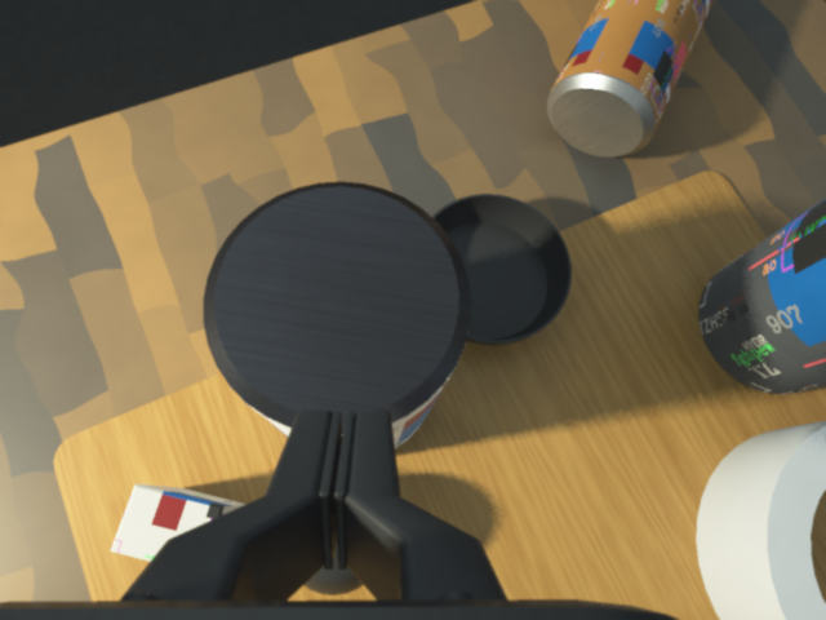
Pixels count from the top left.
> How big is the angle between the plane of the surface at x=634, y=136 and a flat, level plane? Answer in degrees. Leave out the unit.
90
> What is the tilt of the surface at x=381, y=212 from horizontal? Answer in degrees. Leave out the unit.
0
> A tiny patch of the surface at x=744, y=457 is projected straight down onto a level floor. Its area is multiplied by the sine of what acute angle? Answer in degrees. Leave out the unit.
0
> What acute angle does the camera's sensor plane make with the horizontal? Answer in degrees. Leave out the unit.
18
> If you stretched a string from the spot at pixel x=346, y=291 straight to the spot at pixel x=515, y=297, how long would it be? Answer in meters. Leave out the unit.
0.13
